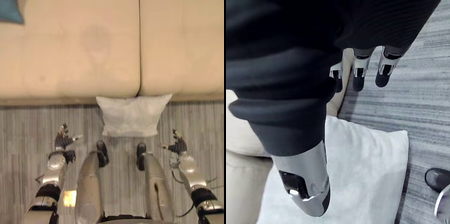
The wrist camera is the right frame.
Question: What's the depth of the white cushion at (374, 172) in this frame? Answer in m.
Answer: 0.373

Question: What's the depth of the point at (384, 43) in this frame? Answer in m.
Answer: 0.079

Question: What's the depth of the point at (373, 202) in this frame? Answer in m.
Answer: 0.345

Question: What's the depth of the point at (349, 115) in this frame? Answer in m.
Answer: 0.624

